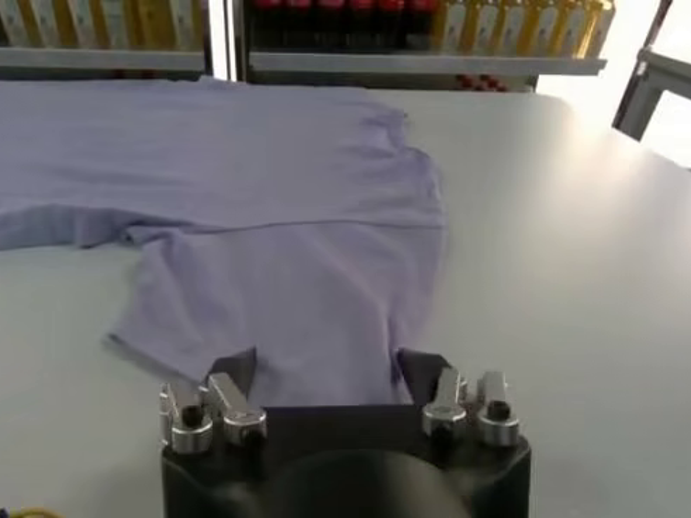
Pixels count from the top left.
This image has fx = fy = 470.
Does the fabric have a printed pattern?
No, the visible fabric is plain light purple with some wrinkles.

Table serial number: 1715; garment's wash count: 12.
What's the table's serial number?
It's 1715.

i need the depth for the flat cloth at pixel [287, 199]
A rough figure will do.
332mm

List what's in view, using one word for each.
Garment, table, gripper, bottles, shelves

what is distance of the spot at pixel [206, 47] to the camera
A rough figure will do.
960mm

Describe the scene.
A light purple garment lies spread on a smooth white table, with a black gripper with metal fittings in the foreground. Behind the table are shelves holding rows of bottles, some with dark contents and red caps and others yellow-amber. Bright light reflects off the right side of the table.

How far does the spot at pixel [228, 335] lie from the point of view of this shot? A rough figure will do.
225mm

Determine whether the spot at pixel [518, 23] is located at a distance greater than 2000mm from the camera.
No

